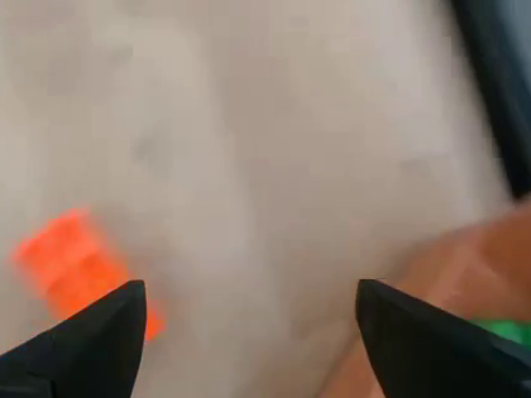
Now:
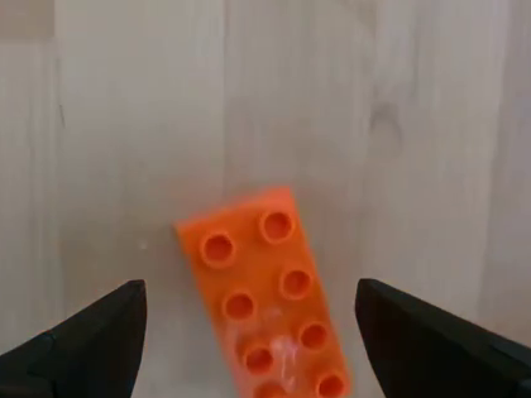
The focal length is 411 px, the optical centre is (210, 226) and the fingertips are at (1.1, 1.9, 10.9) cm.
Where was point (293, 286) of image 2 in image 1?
[92, 264]
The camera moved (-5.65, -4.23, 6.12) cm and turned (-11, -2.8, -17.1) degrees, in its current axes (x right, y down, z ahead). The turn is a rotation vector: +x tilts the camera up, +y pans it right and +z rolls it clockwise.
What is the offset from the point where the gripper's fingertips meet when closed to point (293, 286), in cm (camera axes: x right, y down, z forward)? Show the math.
Same point in image 1: (92, 264)
Lens distortion: small
Corrected for the turn = (92, 264) rotated by (11, 2.8, 17.1) degrees = (118, 153)
Parallax in x = 118 - 293 = -175 px
Pixels from centre = 118 - 210 = -92 px
Depth = (focal length · move right - pixels from centre · move ahead) / parallax = (411 · (-5.65) - (-92) · 6.12) / (-175) = (-2322.15 - (-563.04)) / (-175) = -1759.11 / (-175) = 10.1 cm
Right of the camera = (x - centre x) · depth / focal length = (293 - 210) · 10.1 / 411 = 2.0 cm
Down from the camera = (y - centre y) · depth / focal length = (286 - 226) · 10.1 / 411 = 1.5 cm
Offset = (right, down, depth) - fingertips = (2.0, 1.5, 10.1) - (1.1, 1.9, 10.9) = (0.9, -0.4, -0.8) cm
Is that point where the fingertips would close? yes
